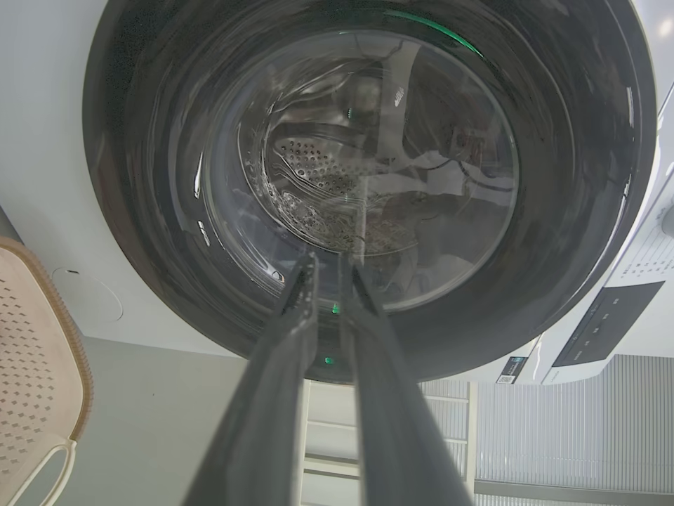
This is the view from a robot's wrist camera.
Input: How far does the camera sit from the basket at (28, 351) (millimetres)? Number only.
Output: 427
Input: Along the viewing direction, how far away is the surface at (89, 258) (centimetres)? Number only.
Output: 48.3
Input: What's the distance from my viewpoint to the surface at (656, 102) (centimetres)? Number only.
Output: 23.1
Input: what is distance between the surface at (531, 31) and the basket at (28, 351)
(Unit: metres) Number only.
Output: 0.634
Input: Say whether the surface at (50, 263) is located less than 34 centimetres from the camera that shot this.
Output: no
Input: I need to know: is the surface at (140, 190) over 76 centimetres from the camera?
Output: no
